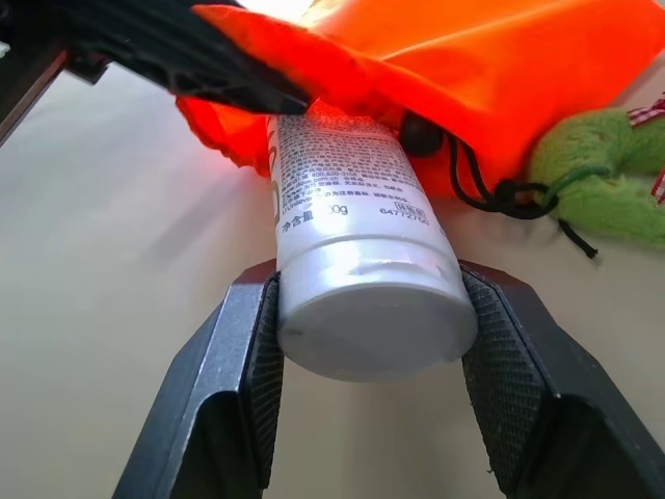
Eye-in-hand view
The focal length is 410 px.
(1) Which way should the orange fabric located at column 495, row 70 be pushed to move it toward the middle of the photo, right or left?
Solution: left
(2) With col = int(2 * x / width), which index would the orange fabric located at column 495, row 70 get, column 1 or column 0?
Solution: column 1
